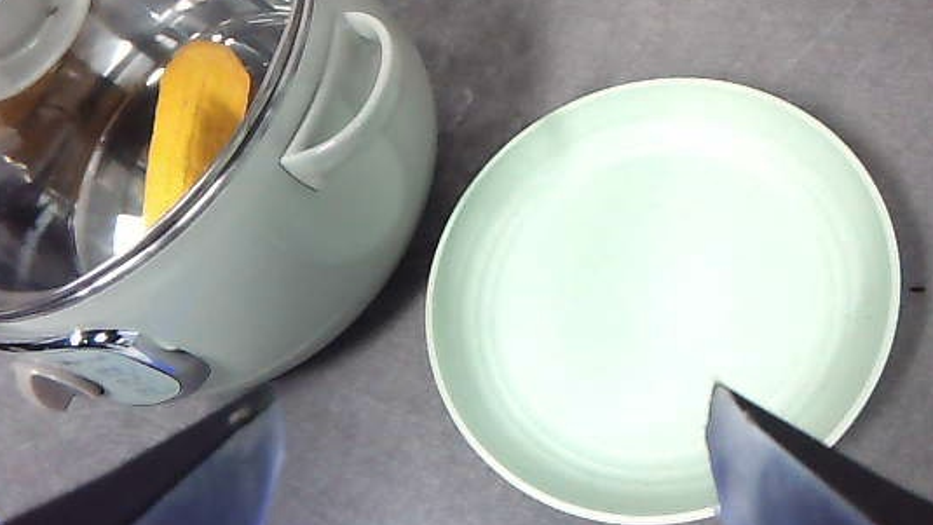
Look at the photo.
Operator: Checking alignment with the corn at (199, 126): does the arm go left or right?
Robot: Going by the photo, left.
